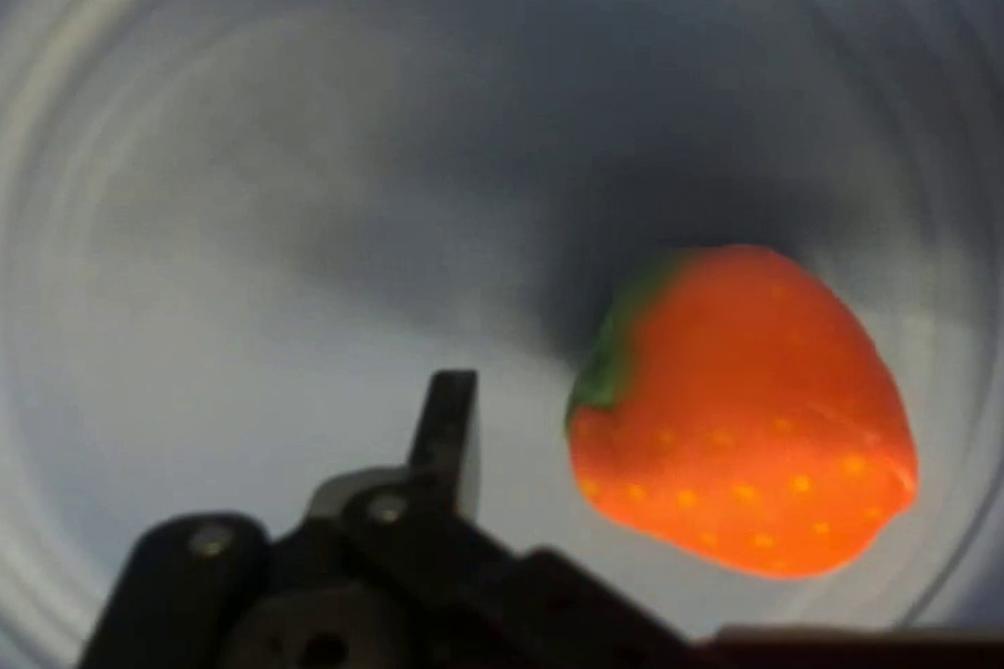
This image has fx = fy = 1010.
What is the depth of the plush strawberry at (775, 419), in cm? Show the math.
Physical span ≈ 5.3 cm
Endpoints: (597, 346), (918, 479)
Apparent span = √((918 − 597)² + (479 − 346)²) = 347 px
Distance = focal length × physical span / apparent span = 1010 × 5.3 / 347 = 15.4 cm
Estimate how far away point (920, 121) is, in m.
0.178
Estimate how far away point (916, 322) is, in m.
0.197
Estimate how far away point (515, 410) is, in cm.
20.1
